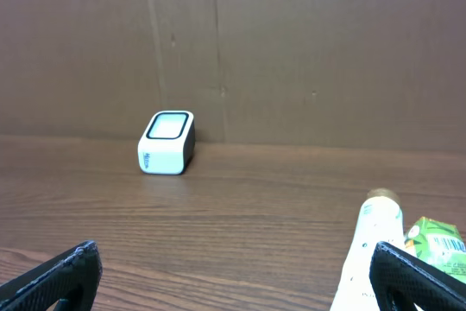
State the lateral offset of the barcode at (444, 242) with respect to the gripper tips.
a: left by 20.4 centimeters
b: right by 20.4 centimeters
b
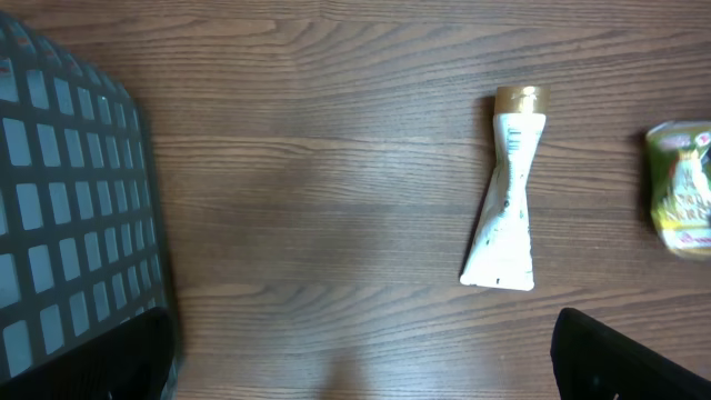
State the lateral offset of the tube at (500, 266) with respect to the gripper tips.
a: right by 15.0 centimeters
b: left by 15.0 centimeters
a
